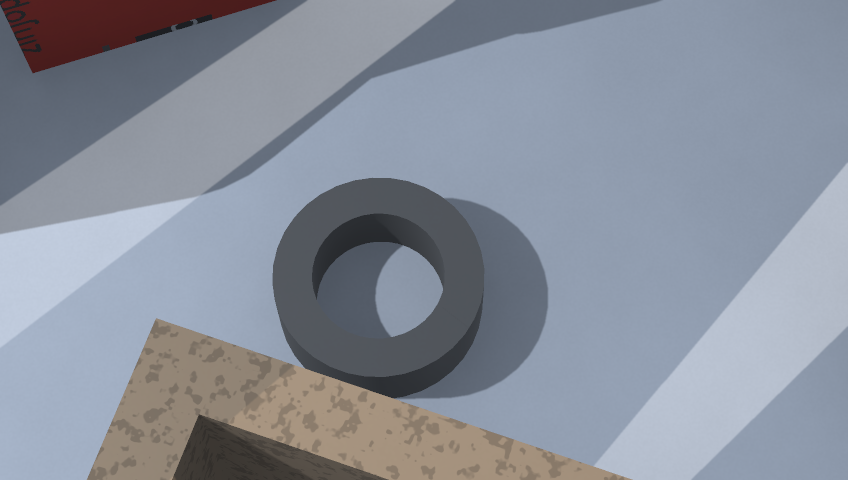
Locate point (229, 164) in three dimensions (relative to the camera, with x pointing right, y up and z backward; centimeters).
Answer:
(-5.0, 2.0, -45.3)

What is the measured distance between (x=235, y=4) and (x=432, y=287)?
9.4 cm

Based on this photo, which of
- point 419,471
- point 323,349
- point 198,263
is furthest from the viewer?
point 198,263

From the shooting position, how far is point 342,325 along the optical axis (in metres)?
0.437

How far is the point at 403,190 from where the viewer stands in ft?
1.408

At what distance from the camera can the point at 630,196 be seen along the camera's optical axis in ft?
1.473

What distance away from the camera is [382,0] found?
0.470m

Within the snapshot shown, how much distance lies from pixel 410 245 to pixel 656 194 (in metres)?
0.065

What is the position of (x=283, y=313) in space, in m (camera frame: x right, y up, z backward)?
(-0.034, -0.018, -0.418)

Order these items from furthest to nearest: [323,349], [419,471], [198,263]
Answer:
[198,263], [323,349], [419,471]

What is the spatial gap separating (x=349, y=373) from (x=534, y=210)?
7.0 cm

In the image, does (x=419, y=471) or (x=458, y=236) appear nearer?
(x=419, y=471)

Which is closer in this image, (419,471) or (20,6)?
(419,471)

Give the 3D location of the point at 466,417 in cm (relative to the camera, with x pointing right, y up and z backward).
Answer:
(1.0, -4.3, -42.8)

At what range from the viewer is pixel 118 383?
43.2 cm

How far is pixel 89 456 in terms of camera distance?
0.425 m

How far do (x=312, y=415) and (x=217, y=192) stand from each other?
0.155 meters

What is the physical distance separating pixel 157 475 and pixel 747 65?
0.225m

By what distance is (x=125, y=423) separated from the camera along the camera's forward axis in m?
0.304

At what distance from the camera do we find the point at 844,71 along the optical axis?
0.462 m

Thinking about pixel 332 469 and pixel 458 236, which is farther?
pixel 458 236

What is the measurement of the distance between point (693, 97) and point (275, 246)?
116mm

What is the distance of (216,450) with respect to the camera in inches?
12.92
